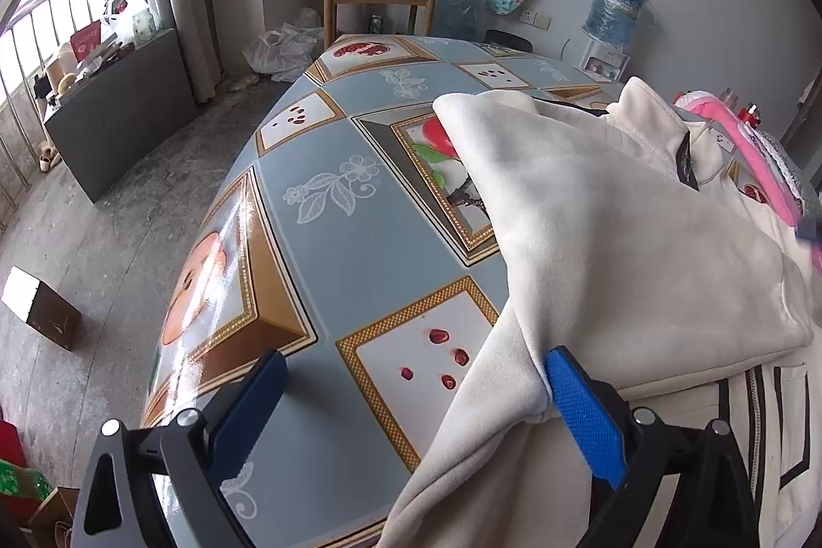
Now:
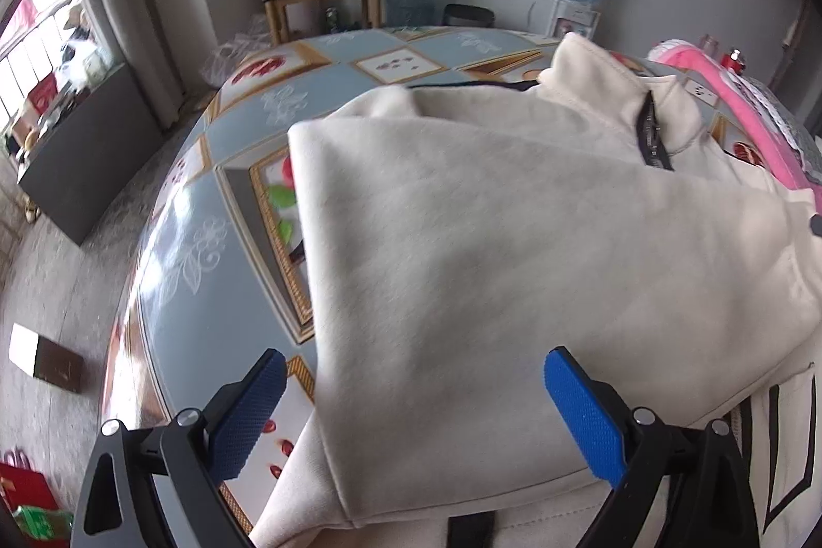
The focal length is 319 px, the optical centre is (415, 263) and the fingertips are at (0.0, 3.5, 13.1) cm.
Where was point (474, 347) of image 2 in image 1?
[611, 281]
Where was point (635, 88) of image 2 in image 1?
[678, 128]
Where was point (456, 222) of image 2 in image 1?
[594, 189]
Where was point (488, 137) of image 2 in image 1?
[592, 143]
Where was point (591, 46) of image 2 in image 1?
[649, 90]
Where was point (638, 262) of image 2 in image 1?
[685, 253]
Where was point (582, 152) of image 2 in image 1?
[649, 167]
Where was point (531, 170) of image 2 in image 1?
[619, 172]
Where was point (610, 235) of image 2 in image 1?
[668, 231]
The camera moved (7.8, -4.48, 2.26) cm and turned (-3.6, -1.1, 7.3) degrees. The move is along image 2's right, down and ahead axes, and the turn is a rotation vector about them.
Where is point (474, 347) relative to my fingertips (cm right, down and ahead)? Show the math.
Same point in image 1: (611, 281)
Lens distortion: too large to triangulate
Depth by eye ≈ 11.0 cm
Right of the camera = (x - centre x) * depth / focal length = (474 - 415) * 11.0 / 319 = 2.0 cm
Down from the camera = (y - centre y) * depth / focal length = (347 - 263) * 11.0 / 319 = 2.9 cm
Offset = (right, down, depth) - fingertips = (2.0, 2.9, 11.0) - (0.0, 3.5, 13.1) = (2.0, -0.6, -2.1) cm
Between the fingers? maybe
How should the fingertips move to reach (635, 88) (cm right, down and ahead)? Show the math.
Same point in image 1: (678, 128)
Lens distortion: too large to triangulate
Depth by eye ≈ 17.9 cm
Right of the camera ≈ 17.4 cm
Down from the camera ≈ -13.9 cm
Offset = (right, down, depth) - fingertips = (17.4, -13.9, 17.9) - (0.0, 3.5, 13.1) = (17.4, -17.4, 4.8) cm
Between the fingers? no
